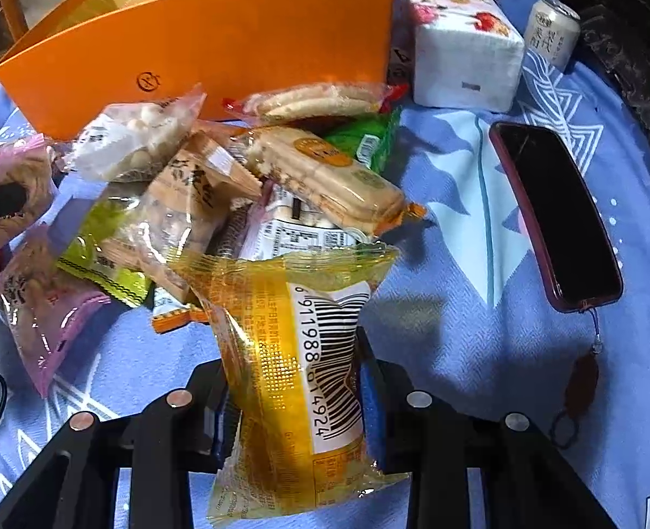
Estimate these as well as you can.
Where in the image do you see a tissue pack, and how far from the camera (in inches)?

(462, 43), 7.4 in

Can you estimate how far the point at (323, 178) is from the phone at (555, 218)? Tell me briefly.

About 6.7 in apart.

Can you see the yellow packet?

yes

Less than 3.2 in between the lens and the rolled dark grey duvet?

I can't see the rolled dark grey duvet here.

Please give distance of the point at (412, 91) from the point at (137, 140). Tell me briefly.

Roughly 8.2 in in a straight line.

